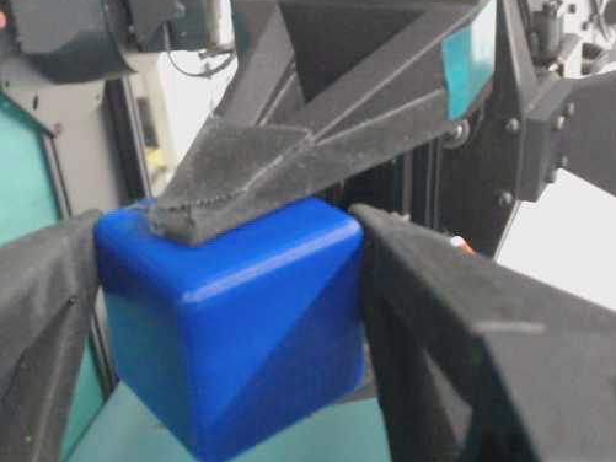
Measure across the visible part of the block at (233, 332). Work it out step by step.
True size ~ 4.2 cm
Edge pixels: (229, 233), (239, 454)
Size in pixels = sqrt((239 - 229)**2 + (454 - 233)**2) = 221 px
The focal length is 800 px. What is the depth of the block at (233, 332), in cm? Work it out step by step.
Distance from the camera = focal length * true size / size in pixels = 800 * 4.2 / 221 = 15.2 cm
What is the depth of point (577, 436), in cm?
7.8
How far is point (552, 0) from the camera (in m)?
0.267
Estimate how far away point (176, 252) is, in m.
0.144
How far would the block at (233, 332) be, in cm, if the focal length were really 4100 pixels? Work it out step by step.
Distance from the camera = focal length * true size / size in pixels = 4100 * 4.2 / 221 = 77.9 cm
